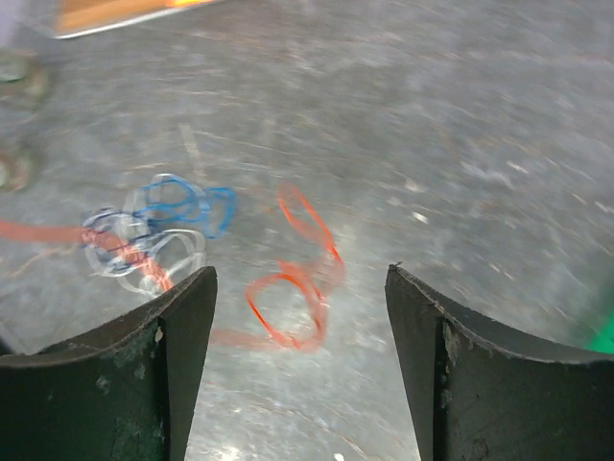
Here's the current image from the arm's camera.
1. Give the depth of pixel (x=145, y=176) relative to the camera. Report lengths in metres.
Roughly 0.400 metres.
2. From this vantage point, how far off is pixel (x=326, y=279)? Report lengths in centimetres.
Roughly 31.5 centimetres.
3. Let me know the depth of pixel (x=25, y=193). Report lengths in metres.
Roughly 0.476 metres.
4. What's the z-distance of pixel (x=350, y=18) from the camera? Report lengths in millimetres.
Roughly 324 millimetres.
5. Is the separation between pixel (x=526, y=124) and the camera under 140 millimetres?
No.
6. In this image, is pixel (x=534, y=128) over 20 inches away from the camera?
No.
